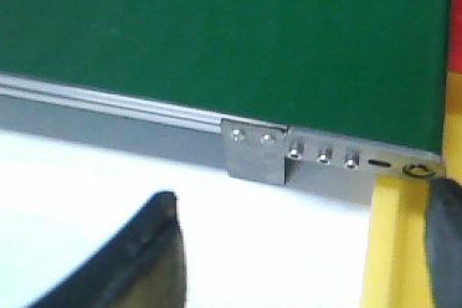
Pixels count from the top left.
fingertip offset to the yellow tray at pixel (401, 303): right by 50 mm, down by 160 mm, forward by 162 mm
